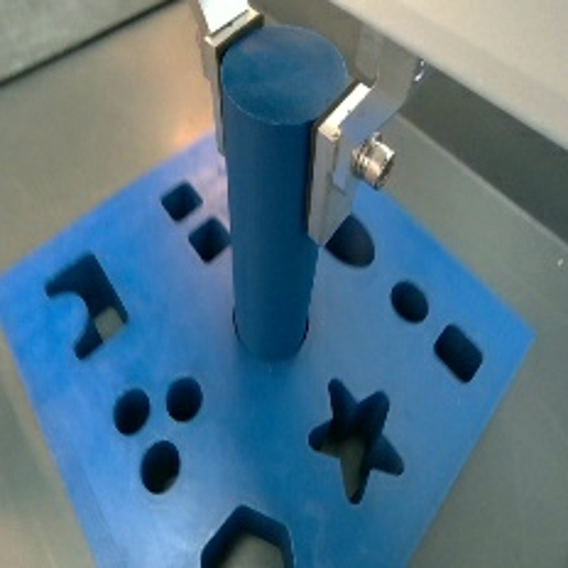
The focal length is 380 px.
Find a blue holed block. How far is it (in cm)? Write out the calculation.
Position in the image: (170, 441)
Edge pixels: (73, 503), (446, 255)
Size in the image = √((446 − 73)² + (503 − 255)²) = 448 px
Physical size ≈ 22.8 cm
Depth = focal length × physical size ÷ size in the image = 380 × 22.8 ÷ 448 = 19.3 cm
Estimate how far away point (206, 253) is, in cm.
26.5
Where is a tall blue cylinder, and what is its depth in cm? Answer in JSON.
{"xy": [277, 82], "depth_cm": 11.6}
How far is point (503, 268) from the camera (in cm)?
29.9
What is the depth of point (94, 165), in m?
0.339
